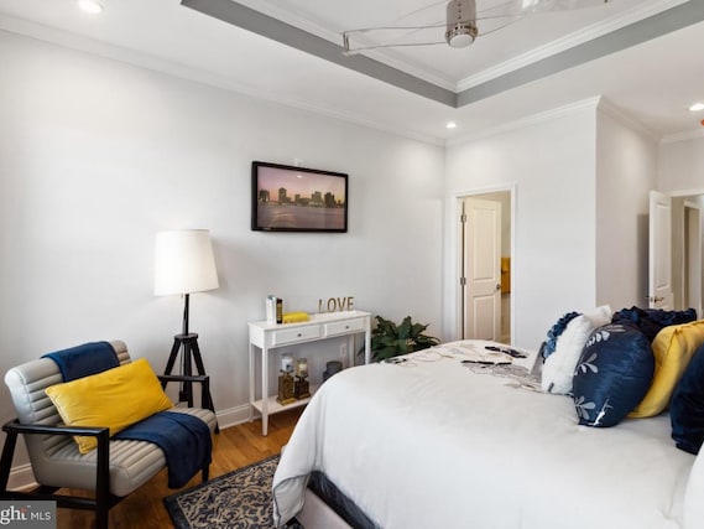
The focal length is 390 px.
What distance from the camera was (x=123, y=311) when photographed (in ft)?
8.49

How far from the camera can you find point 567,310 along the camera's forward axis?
337 centimetres

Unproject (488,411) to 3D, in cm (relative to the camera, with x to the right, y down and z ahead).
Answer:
(52, 56, 146)

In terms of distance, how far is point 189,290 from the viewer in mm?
2486

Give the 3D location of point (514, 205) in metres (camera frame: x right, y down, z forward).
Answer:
(1.61, -0.59, 3.76)

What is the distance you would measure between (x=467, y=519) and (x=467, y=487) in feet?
0.29

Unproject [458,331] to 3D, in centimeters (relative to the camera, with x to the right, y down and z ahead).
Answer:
(124, 77, 443)

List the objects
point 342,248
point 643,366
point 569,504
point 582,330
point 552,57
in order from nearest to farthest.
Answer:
point 569,504 → point 643,366 → point 582,330 → point 552,57 → point 342,248

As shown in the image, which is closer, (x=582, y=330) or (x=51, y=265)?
(x=582, y=330)

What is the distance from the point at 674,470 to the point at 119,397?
2316mm

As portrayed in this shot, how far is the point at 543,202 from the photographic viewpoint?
3.53 m

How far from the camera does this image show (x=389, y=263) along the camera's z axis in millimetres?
4031

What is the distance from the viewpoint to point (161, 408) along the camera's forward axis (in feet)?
7.27

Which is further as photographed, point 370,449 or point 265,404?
point 265,404

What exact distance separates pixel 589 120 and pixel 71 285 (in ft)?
13.2

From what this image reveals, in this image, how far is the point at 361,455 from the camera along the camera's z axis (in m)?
1.53

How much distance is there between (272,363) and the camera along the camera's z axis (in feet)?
10.8

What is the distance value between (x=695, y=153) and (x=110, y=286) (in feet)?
17.8

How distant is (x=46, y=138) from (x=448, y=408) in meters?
2.66

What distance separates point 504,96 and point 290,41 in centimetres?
181

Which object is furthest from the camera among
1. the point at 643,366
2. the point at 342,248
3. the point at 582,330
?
the point at 342,248

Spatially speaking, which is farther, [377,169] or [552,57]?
[377,169]

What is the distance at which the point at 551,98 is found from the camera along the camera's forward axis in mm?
3180
